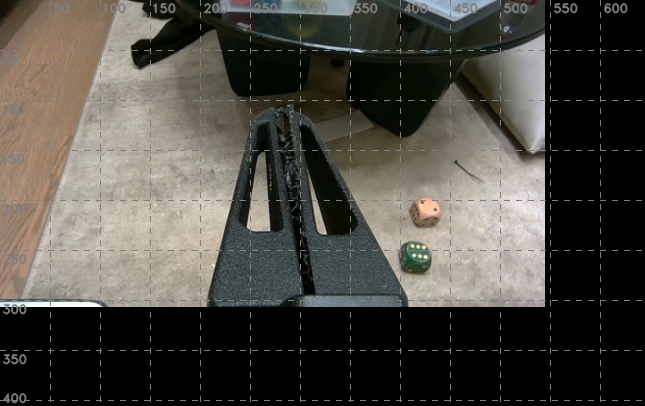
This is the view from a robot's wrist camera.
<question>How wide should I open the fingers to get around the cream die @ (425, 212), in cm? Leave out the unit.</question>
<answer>6.3</answer>
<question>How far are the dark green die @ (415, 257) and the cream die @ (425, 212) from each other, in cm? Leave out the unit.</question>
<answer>12.1</answer>
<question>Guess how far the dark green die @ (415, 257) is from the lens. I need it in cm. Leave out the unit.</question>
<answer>71.3</answer>
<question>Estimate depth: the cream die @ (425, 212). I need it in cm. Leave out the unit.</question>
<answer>79.3</answer>
